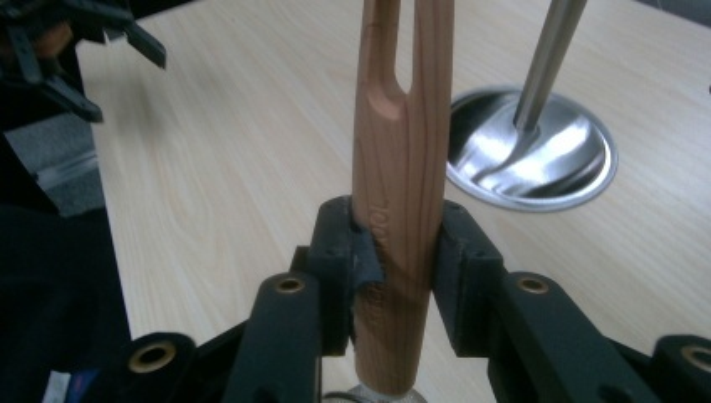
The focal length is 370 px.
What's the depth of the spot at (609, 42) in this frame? 0.372 m
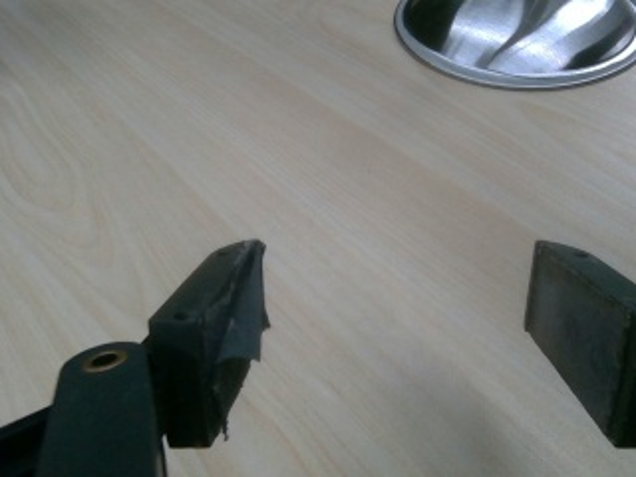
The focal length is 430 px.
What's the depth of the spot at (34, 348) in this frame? 0.166 m
